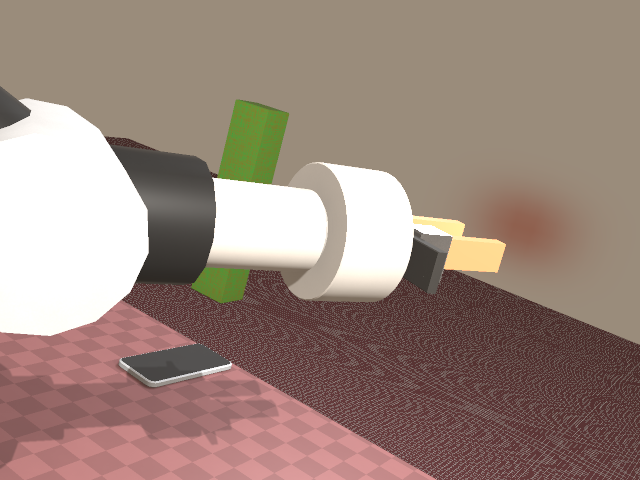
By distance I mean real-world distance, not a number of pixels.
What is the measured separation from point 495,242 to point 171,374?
577mm

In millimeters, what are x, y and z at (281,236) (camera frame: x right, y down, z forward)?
(-19, -2, 362)

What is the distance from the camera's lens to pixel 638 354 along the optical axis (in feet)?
14.40

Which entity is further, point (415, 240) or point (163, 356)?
point (163, 356)

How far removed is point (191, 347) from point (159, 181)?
2.326ft

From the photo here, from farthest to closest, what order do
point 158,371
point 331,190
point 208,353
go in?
point 208,353 > point 158,371 > point 331,190

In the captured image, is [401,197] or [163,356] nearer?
[401,197]

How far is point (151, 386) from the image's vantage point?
88.2 centimetres

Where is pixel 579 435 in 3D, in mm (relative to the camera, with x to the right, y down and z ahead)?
(1037, 781, 2979)

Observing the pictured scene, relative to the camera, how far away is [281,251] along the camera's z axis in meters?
0.37

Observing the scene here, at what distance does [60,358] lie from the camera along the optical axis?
894 millimetres

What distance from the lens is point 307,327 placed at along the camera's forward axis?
334.9cm

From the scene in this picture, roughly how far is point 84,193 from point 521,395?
318.2 cm

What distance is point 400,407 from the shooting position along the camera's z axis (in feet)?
9.14

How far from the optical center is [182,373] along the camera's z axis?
922 mm

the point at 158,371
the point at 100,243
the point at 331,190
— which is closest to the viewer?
the point at 100,243

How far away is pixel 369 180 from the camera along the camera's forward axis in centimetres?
38.7

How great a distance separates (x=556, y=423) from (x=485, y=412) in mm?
326

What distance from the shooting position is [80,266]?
11.54 inches

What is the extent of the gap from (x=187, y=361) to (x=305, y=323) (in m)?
2.45

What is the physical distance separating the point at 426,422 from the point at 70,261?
2561 millimetres

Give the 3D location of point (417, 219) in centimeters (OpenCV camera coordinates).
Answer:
(5.9, -1.2, 44.9)
